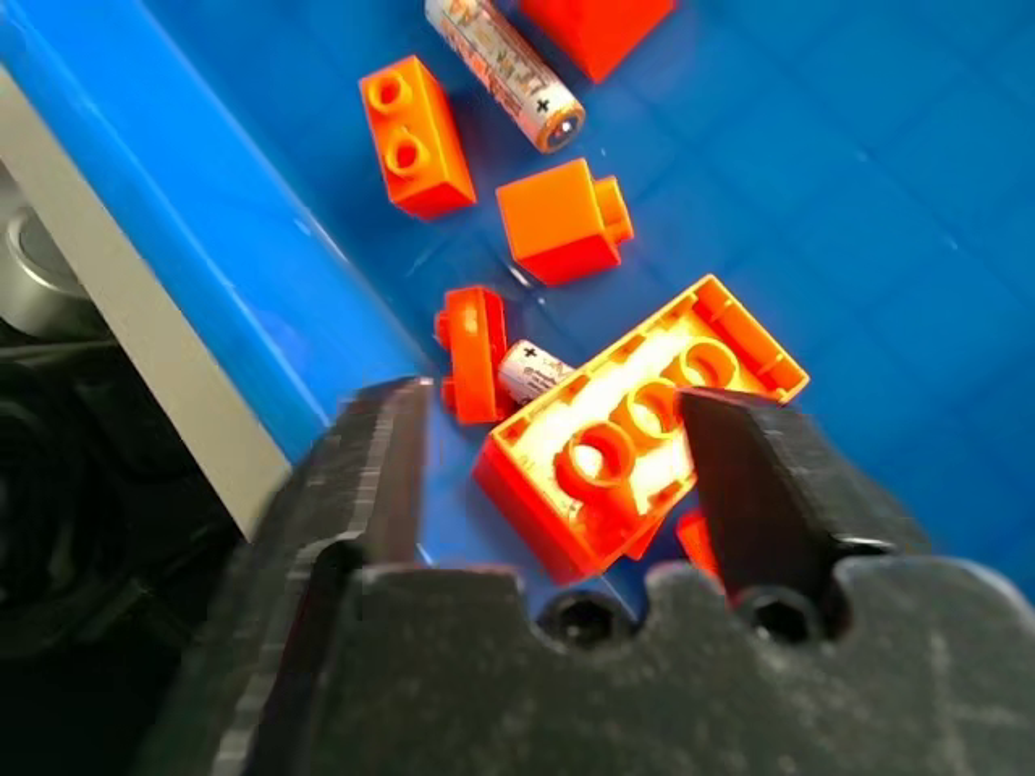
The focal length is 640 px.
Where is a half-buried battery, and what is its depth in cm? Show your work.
Position in the image: (534, 369)
Edges: (512, 399), (546, 351)
Apparent size = √((546 - 512)² + (399 - 351)²) = 59 px
Physical size ≈ 1.3 cm
Distance from the camera = focal length · physical size / apparent size = 640 · 1.3 / 59 = 14.1 cm
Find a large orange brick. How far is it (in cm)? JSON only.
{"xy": [639, 424], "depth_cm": 12.5}
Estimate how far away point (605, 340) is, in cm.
15.4
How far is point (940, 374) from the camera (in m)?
0.13
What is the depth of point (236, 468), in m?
0.17
